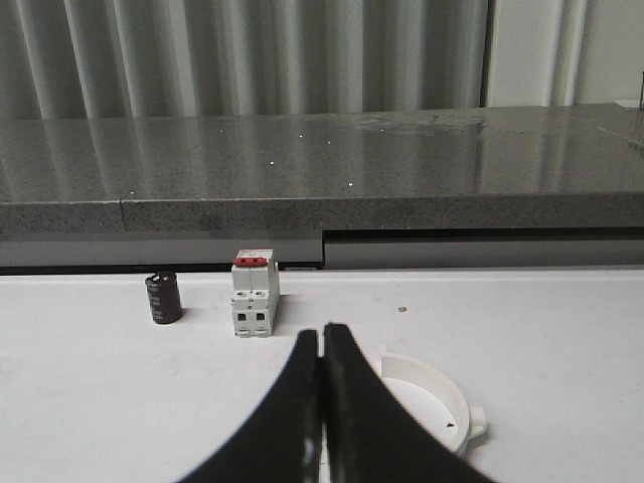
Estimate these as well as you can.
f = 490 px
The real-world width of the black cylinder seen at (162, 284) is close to 2.9 cm.
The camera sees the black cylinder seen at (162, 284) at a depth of 49.2 cm.
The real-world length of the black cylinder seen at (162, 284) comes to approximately 5.2 cm.
